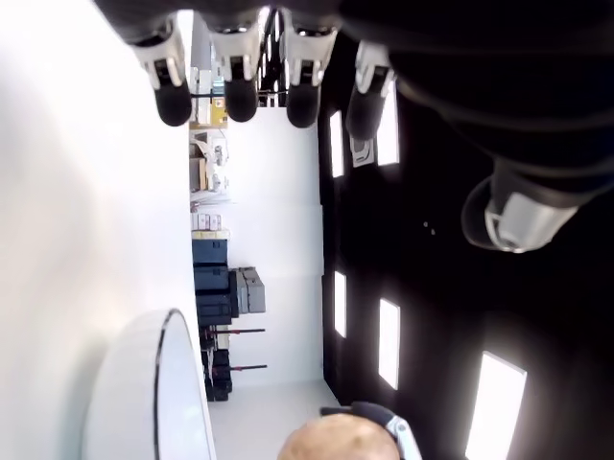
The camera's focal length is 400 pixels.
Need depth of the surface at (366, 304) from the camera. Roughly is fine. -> 3.8 m
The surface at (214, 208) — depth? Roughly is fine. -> 4.2 m
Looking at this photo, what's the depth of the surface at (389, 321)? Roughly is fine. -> 3.4 m
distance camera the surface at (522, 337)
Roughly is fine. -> 2.0 m
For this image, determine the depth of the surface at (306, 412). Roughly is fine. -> 4.1 m
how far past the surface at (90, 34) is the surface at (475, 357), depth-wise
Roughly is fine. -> 2.3 m
